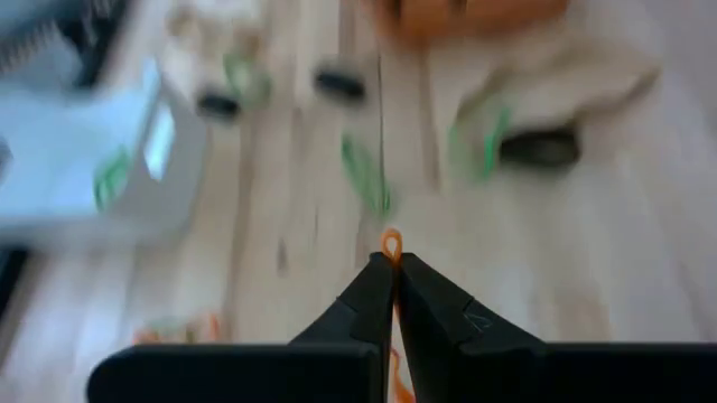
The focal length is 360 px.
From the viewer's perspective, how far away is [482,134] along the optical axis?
28.4 centimetres

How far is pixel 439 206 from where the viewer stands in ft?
0.88

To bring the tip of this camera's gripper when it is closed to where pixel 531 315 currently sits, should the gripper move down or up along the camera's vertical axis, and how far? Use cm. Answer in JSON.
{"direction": "down", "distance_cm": 4.9}

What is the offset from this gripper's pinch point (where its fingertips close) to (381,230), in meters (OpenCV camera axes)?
(0.005, 0.000, 0.164)

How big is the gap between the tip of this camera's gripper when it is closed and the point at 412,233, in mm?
159

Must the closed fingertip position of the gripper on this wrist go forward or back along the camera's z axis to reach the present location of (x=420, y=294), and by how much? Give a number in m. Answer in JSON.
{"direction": "back", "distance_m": 0.033}

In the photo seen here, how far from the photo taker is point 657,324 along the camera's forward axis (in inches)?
8.08

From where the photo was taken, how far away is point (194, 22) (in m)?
0.44

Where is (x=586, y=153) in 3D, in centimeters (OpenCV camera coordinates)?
(16.1, -3.6, 25.7)

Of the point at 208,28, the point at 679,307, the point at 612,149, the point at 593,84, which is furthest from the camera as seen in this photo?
the point at 208,28

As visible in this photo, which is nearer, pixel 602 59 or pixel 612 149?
pixel 612 149

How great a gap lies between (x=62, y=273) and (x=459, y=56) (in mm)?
418

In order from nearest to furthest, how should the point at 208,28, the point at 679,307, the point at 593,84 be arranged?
the point at 679,307, the point at 593,84, the point at 208,28

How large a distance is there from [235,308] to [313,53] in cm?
26.0

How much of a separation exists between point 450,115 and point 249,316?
0.23 m

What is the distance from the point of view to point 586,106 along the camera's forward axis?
0.27 meters

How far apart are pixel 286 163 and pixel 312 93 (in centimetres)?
7.9

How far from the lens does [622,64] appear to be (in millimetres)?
279

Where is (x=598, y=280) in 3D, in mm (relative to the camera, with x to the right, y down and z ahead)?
(146, 47, 222)

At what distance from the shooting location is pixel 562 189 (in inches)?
9.87

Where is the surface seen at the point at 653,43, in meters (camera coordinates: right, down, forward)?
(0.228, -0.126, 0.280)

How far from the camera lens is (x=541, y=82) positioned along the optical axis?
290 millimetres

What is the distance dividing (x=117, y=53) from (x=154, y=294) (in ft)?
1.16

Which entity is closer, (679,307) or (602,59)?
(679,307)

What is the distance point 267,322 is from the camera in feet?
0.87

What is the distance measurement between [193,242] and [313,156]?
0.13m

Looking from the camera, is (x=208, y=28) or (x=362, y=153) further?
(x=208, y=28)
